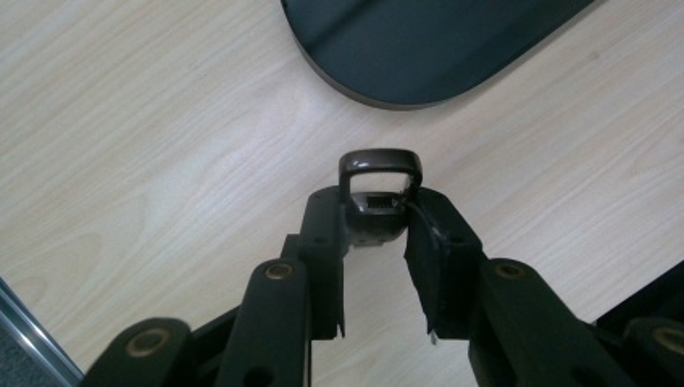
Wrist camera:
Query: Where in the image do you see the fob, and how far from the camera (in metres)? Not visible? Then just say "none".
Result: column 376, row 197, 0.107 m
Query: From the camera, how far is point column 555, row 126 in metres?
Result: 0.228 m from the camera.
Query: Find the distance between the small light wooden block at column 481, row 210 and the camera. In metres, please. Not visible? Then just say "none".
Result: none
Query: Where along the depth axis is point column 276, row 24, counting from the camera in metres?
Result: I'd estimate 0.222 m.
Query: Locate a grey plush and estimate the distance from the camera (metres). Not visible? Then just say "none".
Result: none
